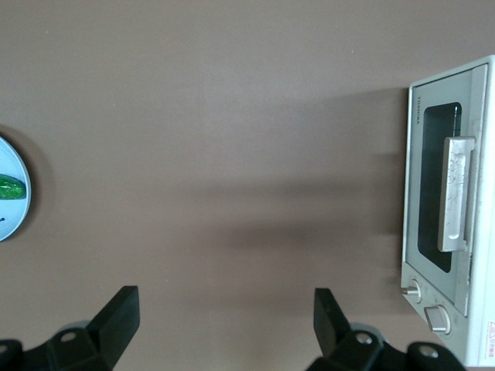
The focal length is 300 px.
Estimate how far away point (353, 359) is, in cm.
8.6
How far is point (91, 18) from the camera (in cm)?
50.3
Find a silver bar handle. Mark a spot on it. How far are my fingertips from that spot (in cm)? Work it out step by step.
Where the fingertips would meet: at (232, 288), depth ≈ 15.5 cm
Silver bar handle: at (458, 147), depth ≈ 33.1 cm
Forward = object depth − fingertip depth = 33.1 − 15.5 = 17.6 cm
Right of the fingertips ≈ 24.2 cm
Down from the fingertips ≈ -9.7 cm
Straight-line distance = √(forward² + right² + down²) = √(17.6² + 24.2² + (-9.7)²) = 31.5 cm
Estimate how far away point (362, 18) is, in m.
0.488
